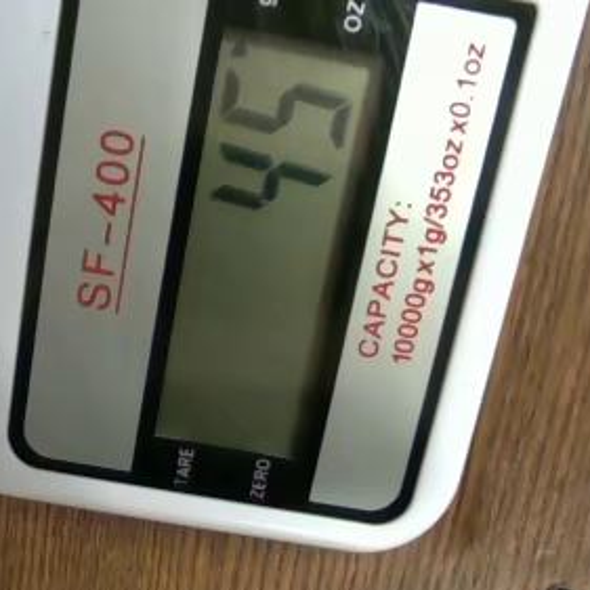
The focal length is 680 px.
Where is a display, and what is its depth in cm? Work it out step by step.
Pixel: (295, 87)
Edge pixels: (235, 447), (307, 42)
Size in the image = sqrt((307 - 235)^2 + (447 - 42)^2) = 411 px
True size: about 5.2 cm
Depth = focal length * true size / size in the image = 680 * 5.2 / 411 = 8.6 cm
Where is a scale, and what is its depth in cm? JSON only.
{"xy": [72, 253], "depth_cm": 8.7}
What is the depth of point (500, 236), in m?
0.087
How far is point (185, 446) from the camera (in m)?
0.093
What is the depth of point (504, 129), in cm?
8.4
